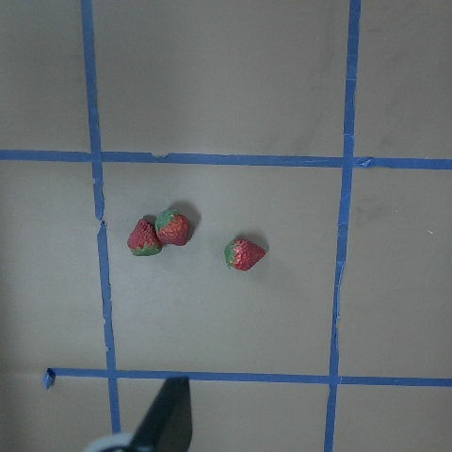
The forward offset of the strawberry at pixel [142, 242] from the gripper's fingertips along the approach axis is 25.3 centimetres.
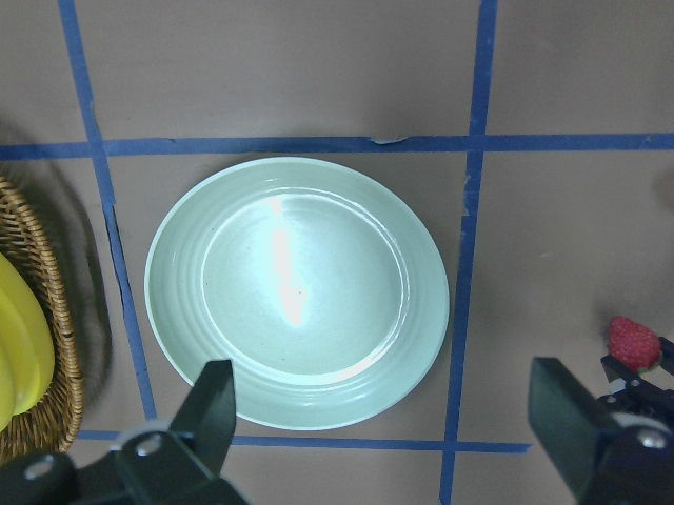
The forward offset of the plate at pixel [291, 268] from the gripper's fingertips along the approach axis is 17.1 centimetres.
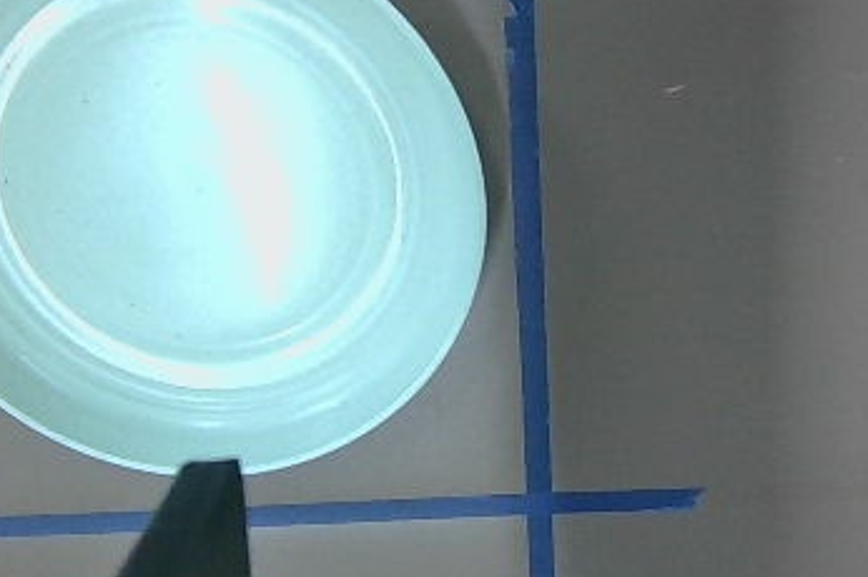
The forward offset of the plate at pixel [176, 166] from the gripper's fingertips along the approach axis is 23.6 centimetres.
